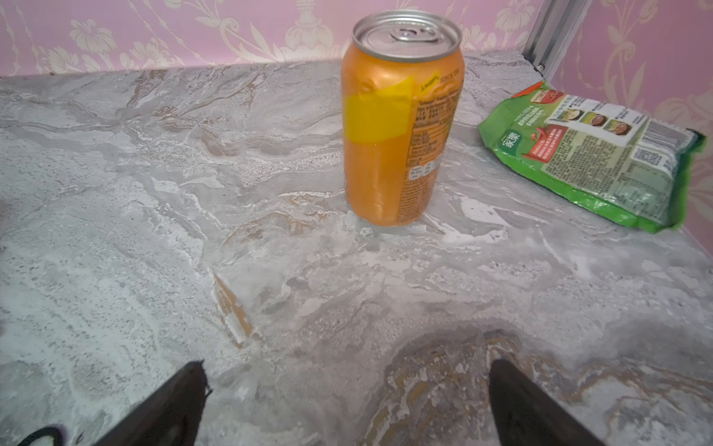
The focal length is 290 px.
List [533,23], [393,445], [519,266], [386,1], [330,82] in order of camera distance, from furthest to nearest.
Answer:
[533,23], [386,1], [330,82], [519,266], [393,445]

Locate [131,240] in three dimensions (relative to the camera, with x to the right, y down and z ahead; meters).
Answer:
(-0.167, 0.012, 0.207)

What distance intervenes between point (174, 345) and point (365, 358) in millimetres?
111

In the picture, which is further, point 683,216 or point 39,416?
point 683,216

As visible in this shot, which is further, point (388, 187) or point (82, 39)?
point (82, 39)

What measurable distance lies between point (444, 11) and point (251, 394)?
0.445 meters

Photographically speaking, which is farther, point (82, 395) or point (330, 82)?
point (330, 82)

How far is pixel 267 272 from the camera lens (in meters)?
0.195

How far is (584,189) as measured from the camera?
0.751 feet

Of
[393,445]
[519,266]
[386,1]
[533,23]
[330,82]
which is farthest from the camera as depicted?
[533,23]

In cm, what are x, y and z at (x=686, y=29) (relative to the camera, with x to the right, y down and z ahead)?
(29.5, -16.2, 26.9)

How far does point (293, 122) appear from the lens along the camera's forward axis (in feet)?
0.956

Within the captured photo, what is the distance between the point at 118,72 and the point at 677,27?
0.599 m

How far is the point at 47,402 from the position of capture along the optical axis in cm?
14.9

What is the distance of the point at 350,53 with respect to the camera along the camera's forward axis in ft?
0.469

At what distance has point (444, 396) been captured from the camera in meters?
0.158

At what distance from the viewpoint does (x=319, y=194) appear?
0.236 m

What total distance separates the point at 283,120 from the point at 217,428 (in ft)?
0.798

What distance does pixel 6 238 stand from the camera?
205mm

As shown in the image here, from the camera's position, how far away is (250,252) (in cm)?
20.3

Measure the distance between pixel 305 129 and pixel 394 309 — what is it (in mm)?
187

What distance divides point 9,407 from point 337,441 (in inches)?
6.80

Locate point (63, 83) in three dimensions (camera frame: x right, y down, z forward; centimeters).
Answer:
(-35.7, -15.8, 32.9)
